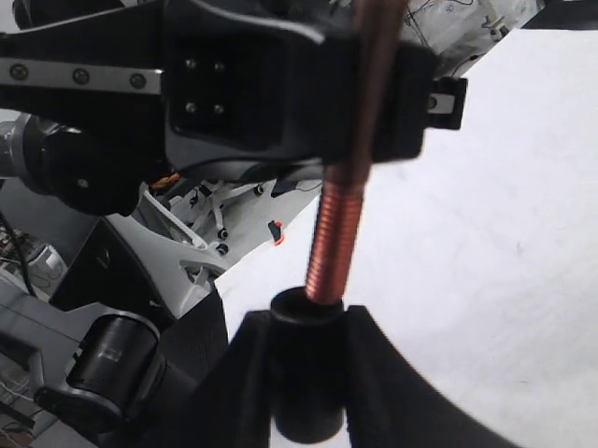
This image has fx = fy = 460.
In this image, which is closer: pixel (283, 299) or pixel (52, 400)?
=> Pixel (283, 299).
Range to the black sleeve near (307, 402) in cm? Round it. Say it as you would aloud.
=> Ten centimetres.
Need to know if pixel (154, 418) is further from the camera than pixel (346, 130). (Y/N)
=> Y.
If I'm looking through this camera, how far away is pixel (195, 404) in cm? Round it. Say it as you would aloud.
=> Eight centimetres.
